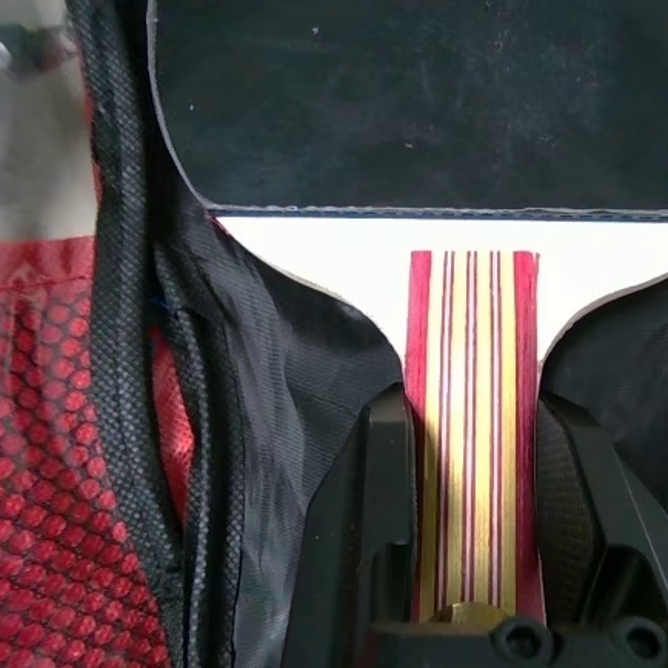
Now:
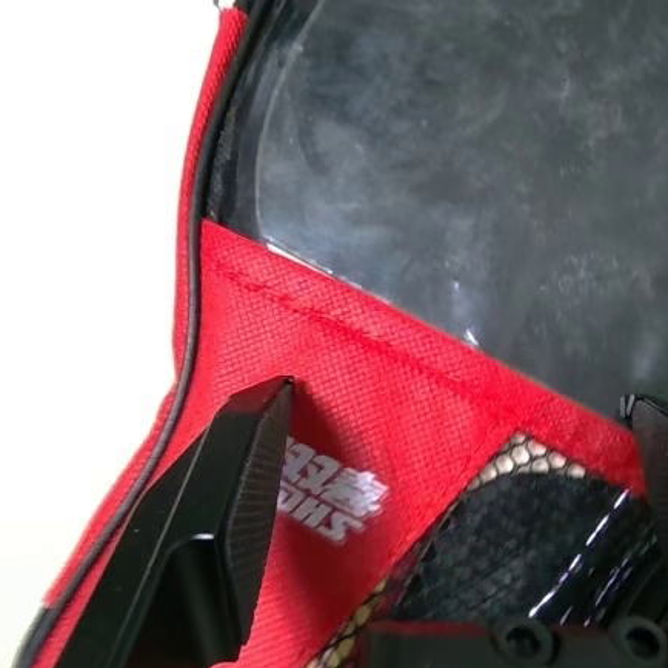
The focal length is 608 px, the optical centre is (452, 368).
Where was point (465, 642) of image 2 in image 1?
on the gripper
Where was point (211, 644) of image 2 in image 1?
on the gripper
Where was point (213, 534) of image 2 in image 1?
on the gripper
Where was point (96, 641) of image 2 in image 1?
on the gripper
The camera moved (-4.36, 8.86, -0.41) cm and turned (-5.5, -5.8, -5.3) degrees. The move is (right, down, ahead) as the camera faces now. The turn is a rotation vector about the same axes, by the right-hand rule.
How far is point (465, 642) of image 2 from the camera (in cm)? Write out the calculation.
Same point in image 1: it moves with the camera, so can't triangulate
Estimated depth ≈ 6.3 cm
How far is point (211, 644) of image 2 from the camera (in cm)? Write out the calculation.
Same point in image 1: it moves with the camera, so can't triangulate
Estimated depth ≈ 8.7 cm
